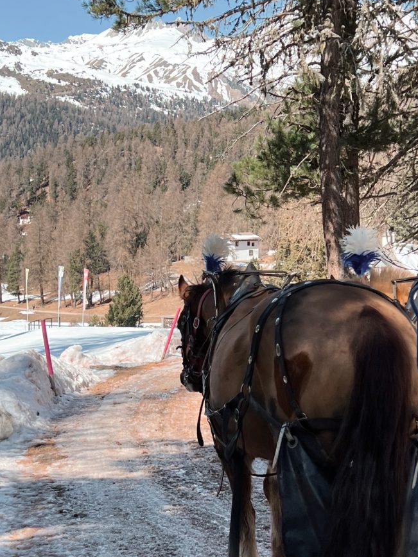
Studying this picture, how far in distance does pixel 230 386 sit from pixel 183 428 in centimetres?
646

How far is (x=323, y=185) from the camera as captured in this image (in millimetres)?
10699

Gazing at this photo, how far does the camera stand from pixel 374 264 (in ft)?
19.9

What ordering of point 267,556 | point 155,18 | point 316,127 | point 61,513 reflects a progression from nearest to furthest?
1. point 267,556
2. point 61,513
3. point 155,18
4. point 316,127

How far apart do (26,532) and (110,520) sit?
76 cm

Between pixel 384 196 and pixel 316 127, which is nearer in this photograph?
pixel 316 127

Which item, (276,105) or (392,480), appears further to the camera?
(276,105)

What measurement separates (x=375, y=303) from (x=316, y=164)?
363 inches

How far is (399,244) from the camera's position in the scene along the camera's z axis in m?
16.8

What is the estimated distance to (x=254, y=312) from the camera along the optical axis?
154 inches

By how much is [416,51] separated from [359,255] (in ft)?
20.9

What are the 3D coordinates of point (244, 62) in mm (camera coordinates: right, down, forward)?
(545, -3335, 10691)

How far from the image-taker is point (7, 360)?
13.2 meters

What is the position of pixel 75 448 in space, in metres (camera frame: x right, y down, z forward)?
(-1.84, 2.35, 9.12)

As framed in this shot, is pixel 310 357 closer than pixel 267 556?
Yes

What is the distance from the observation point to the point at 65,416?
11.8 m

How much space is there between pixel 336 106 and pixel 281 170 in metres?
2.18

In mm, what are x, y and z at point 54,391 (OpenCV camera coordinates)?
(-3115, 2277, 13345)

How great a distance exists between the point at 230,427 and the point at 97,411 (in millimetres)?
8742

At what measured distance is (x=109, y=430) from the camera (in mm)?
10267

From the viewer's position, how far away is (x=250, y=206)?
1391 centimetres

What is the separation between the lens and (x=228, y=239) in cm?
569

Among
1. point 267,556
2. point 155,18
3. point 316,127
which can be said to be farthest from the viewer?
point 316,127
